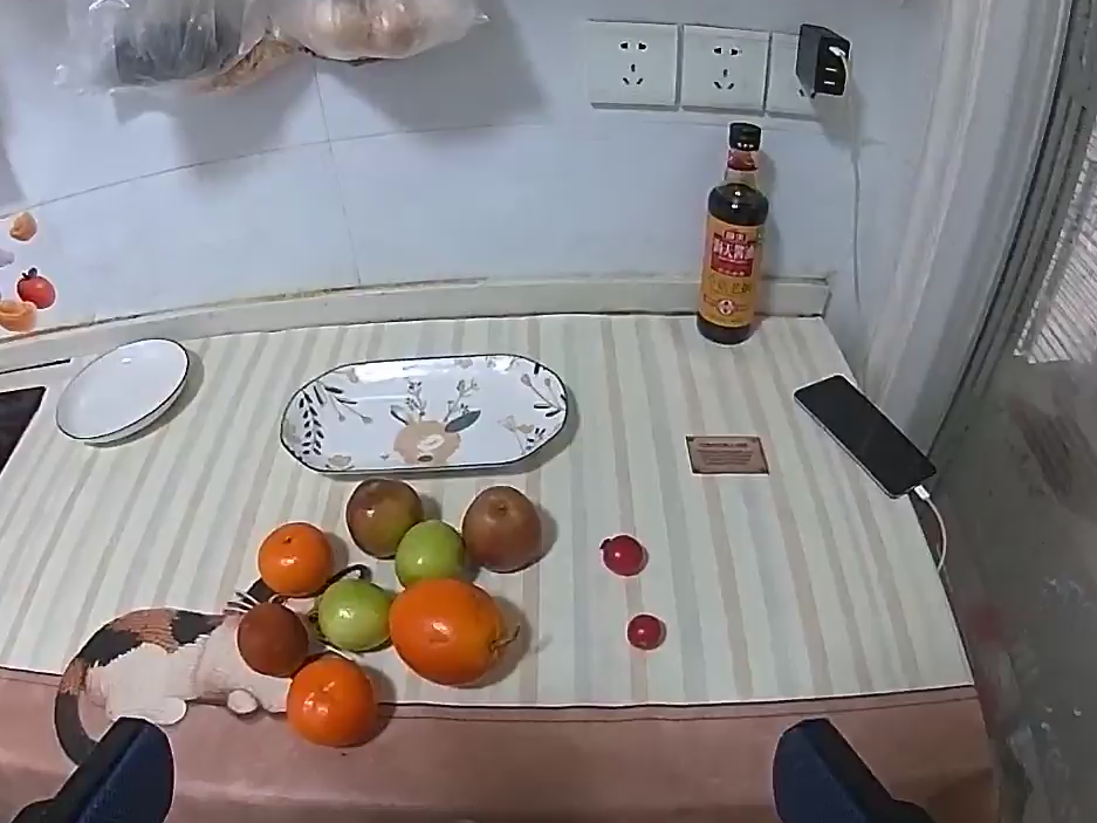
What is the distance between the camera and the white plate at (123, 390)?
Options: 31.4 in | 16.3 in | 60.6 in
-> 31.4 in
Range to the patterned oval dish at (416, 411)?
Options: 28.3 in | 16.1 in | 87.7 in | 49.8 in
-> 28.3 in
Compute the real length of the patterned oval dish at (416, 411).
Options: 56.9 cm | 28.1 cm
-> 28.1 cm
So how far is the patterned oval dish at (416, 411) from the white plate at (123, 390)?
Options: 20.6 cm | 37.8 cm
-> 37.8 cm
